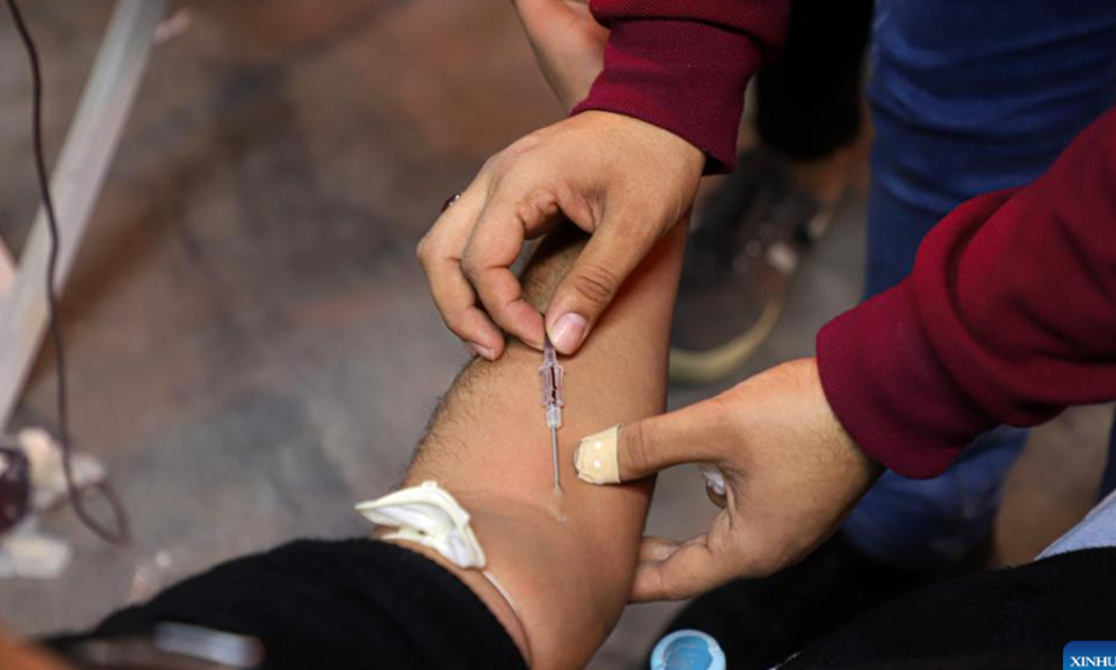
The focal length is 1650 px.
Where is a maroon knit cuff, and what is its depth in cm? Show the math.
Location: (896, 387)
Endpoints: (847, 311), (945, 469)
Size in pixels = √((945 - 847)² + (469 - 311)²) = 186 px
Actual size ≈ 8.6 cm
Depth = focal length × actual size / size in pixels = 1650 × 8.6 / 186 = 76.3 cm
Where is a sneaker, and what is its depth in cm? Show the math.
Location: (742, 267)
Endpoints: (689, 381), (787, 164)
Size in pixels = √((787 - 689)² + (381 - 164)²) = 238 px
Actual size ≈ 19.5 cm
Depth = focal length × actual size / size in pixels = 1650 × 19.5 / 238 = 135.2 cm
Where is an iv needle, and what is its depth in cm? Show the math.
Location: (553, 398)
Endpoints: (547, 337), (557, 489)
Size in pixels = √((557 - 547)² + (489 - 337)²) = 152 px
Actual size ≈ 7.6 cm
Depth = focal length × actual size / size in pixels = 1650 × 7.6 / 152 = 82.5 cm
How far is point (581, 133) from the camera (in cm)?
83.7
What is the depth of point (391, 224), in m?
1.439
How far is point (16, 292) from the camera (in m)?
1.301
